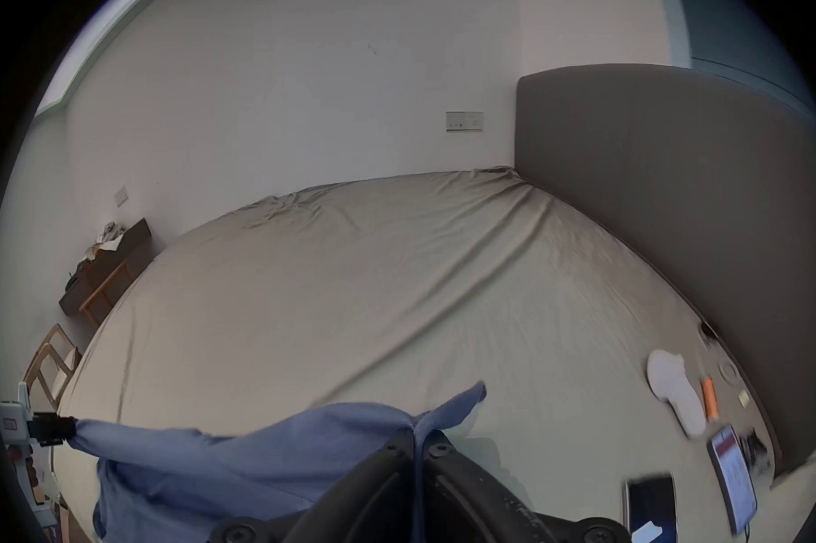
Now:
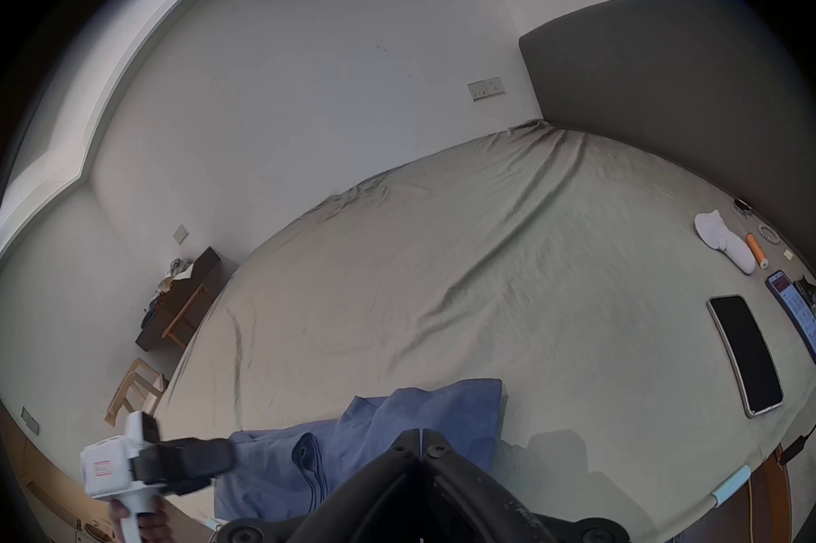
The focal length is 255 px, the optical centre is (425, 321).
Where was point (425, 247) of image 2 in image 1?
[314, 318]
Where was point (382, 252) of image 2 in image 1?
[272, 306]
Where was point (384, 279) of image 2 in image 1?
[259, 350]
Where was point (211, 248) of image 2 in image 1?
[144, 221]
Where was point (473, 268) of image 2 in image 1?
[348, 377]
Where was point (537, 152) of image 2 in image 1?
[491, 209]
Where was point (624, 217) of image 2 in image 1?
[563, 338]
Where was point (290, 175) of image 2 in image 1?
[235, 163]
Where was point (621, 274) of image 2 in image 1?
[529, 437]
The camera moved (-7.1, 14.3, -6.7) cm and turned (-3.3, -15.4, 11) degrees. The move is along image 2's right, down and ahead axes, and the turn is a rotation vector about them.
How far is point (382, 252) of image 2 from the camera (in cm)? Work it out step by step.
Same point in image 1: (272, 306)
Lens distortion: too large to triangulate
Depth ~ 54.7 cm
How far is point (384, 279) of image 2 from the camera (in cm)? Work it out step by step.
Same point in image 1: (259, 350)
Lens distortion: too large to triangulate
Depth ~ 46.8 cm
